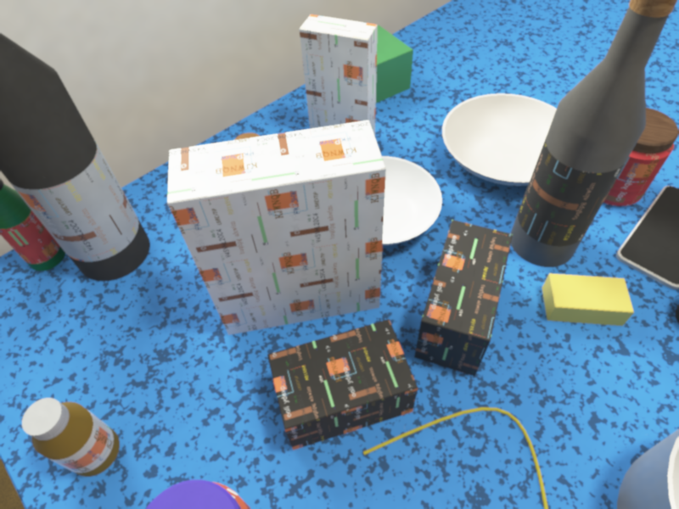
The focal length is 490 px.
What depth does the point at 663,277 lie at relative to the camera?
0.55 metres

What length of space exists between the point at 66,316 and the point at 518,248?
52.7 centimetres

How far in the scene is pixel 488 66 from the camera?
32.37 inches

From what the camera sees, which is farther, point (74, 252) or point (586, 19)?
point (586, 19)

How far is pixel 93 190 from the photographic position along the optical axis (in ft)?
1.63

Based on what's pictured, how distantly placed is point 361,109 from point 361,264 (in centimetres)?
26.8

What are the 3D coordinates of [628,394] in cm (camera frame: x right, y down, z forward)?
(28.2, 13.7, 48.2)

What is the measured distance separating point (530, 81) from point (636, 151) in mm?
284

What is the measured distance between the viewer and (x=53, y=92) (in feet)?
1.40

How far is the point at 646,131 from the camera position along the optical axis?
0.56 meters

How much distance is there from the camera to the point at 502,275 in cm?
47.8

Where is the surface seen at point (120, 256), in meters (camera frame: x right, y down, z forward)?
(-0.252, 0.002, 0.570)

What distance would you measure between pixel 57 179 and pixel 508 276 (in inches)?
18.96

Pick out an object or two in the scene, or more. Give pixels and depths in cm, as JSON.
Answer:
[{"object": "bowl", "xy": [498, 136], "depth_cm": 71.1}, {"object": "bottle", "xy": [71, 436], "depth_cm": 40.4}, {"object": "box", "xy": [283, 223], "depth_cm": 41.2}]

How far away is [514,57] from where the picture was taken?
0.83 m

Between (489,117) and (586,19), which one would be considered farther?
(586,19)

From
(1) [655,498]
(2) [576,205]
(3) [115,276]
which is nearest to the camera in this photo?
(1) [655,498]

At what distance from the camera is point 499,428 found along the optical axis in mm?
467
